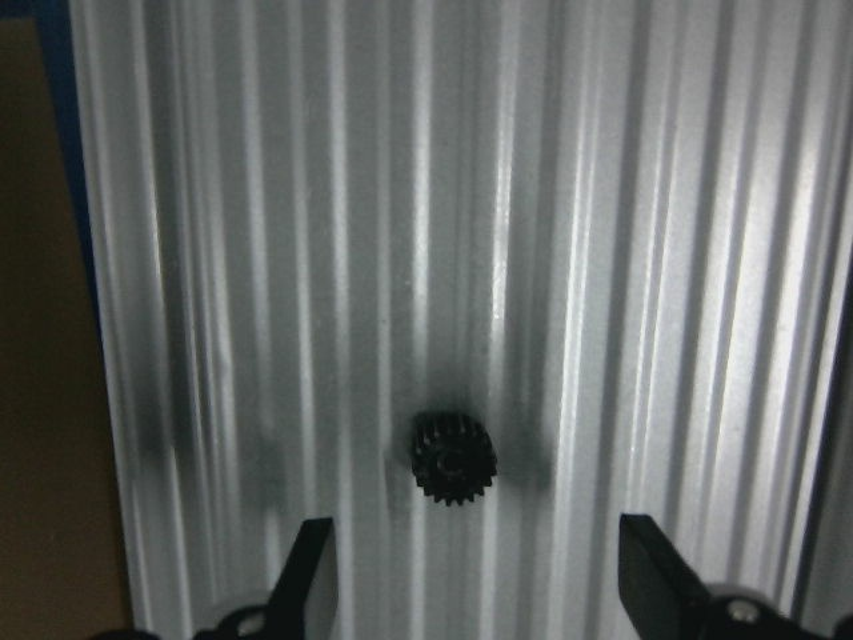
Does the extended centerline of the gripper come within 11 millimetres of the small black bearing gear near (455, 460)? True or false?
False
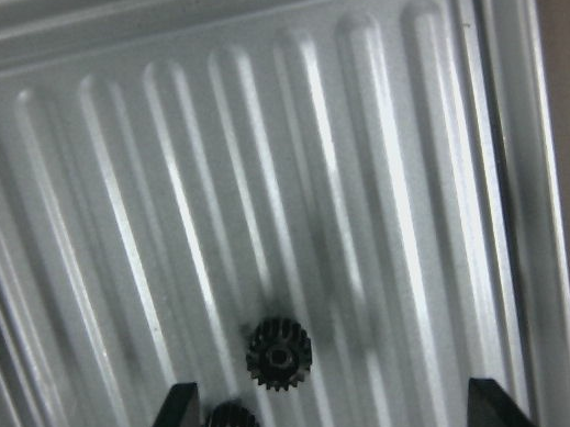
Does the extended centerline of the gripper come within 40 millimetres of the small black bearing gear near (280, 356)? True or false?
True
